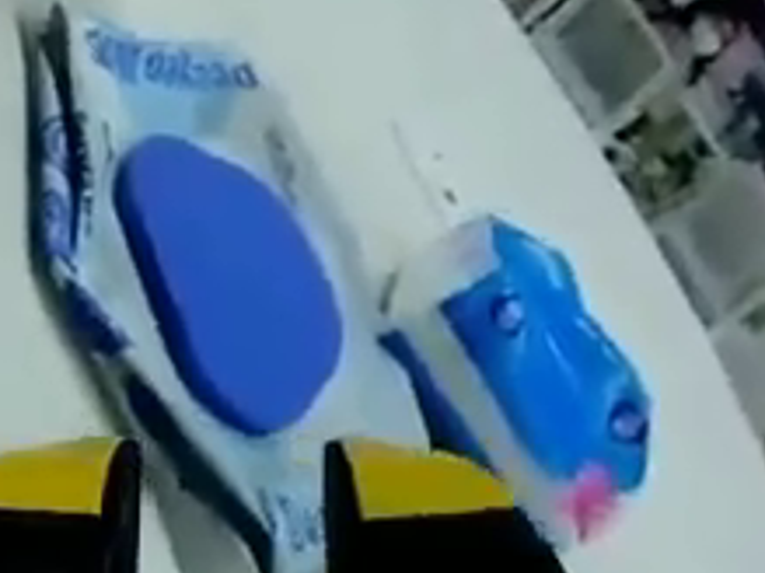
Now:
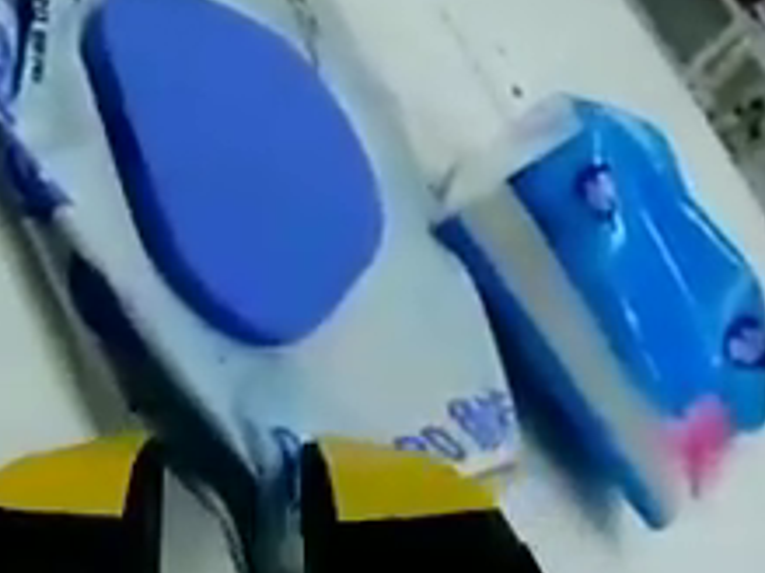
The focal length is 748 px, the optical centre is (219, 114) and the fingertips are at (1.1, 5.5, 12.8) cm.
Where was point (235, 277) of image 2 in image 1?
[240, 384]
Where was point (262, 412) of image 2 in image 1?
[269, 485]
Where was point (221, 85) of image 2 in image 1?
[223, 229]
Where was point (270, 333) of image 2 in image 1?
[268, 425]
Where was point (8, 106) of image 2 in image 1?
[72, 260]
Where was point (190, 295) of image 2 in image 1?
[210, 400]
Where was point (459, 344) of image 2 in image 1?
[400, 429]
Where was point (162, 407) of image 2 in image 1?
[202, 486]
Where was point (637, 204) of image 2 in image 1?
[539, 320]
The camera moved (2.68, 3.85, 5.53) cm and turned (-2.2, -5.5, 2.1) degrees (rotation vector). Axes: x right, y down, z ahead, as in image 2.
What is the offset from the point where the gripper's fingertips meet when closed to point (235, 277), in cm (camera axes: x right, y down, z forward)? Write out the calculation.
Same point in image 1: (240, 384)
Lens distortion: small
With the camera's turn undone = (240, 384) rotated by (2.2, 5.5, -2.1) degrees = (321, 352)
Parallax in x = 321 − 235 = 86 px
Pixels from centre = 321 − 219 = 102 px
Depth = (focal length × move right − pixels from centre × move ahead) / parallax = (748 × 2.68 − 102 × 5.53) / 86 = (2004.64 − 564.06) / 86 = 1440.58 / 86 = 16.8 cm
Right of the camera = (x − centre x) × depth / focal length = (235 − 219) × 16.8 / 748 = 0.4 cm
Down from the camera = (y − centre y) × depth / focal length = (277 − 114) × 16.8 / 748 = 3.7 cm
From the fingertips = (right, down, depth) − fingertips = (0.4, 3.7, 16.8) − (1.1, 5.5, 12.8) = (-0.7, -1.8, 4.0) cm
Between the fingers? no
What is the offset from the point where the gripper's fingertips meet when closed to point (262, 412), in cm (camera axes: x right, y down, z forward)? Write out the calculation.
Same point in image 1: (269, 485)
Lens distortion: significant, but it mostly cancels in the depth
With the camera's turn undone = (269, 485) rotated by (2.2, 5.5, -2.1) degrees = (353, 451)
Parallax in x = 353 − 262 = 91 px
Pixels from centre = 353 − 219 = 134 px
Depth = (focal length × move right − pixels from centre × move ahead) / parallax = (748 × 2.68 − 134 × 5.53) / 91 = (2004.64 − 741.02) / 91 = 1263.62 / 91 = 13.9 cm
Right of the camera ≈ 0.8 cm
Down from the camera ≈ 5.9 cm
From the fingertips = (right, down, depth) − fingertips = (0.8, 5.9, 13.9) − (1.1, 5.5, 12.8) = (-0.3, 0.4, 1.1) cm
Between the fingers? maybe
